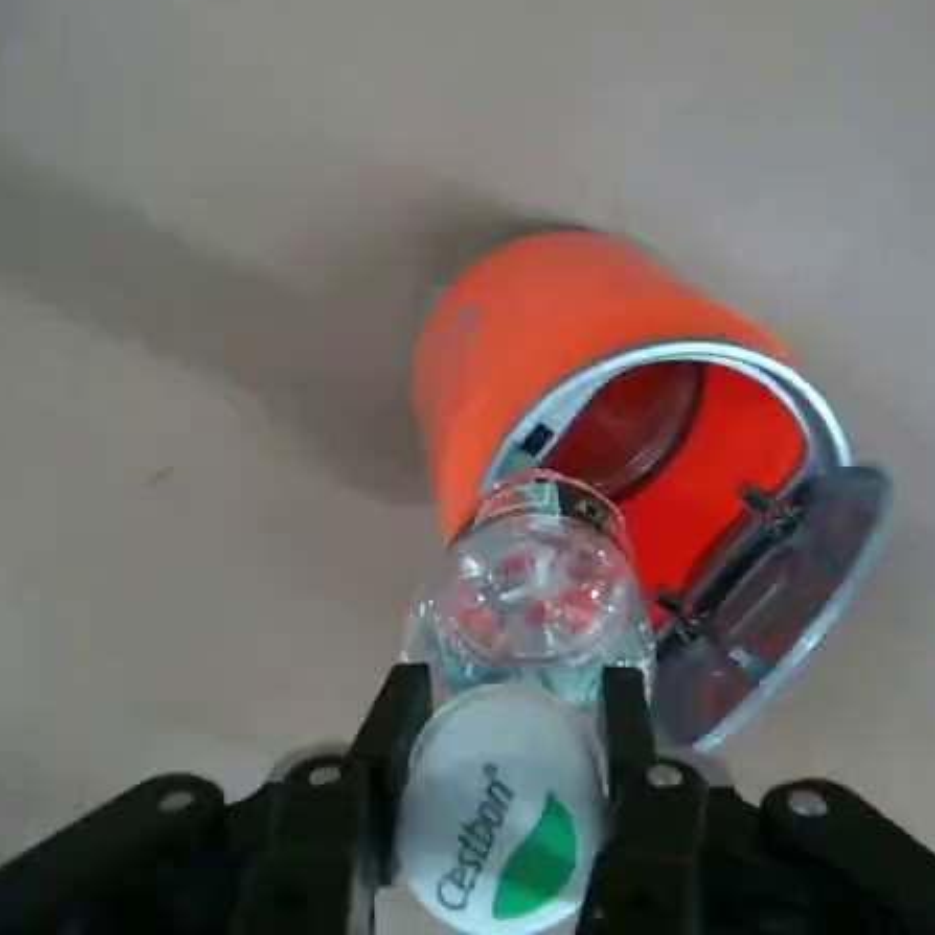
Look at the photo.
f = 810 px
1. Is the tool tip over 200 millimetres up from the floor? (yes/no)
Yes.
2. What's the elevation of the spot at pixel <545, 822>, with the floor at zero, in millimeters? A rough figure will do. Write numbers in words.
Four hundred one millimetres.
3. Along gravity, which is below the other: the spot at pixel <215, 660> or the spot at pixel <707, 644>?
The spot at pixel <215, 660>.
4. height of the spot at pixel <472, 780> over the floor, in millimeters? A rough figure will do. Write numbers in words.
Three hundred ninety-six millimetres.
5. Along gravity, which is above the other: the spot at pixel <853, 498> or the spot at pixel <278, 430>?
The spot at pixel <853, 498>.
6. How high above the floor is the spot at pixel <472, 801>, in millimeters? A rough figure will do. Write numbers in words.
Three hundred ninety-seven millimetres.
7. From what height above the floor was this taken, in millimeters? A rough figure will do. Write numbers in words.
Four hundred eighty-five millimetres.
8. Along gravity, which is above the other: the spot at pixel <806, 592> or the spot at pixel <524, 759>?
The spot at pixel <524, 759>.
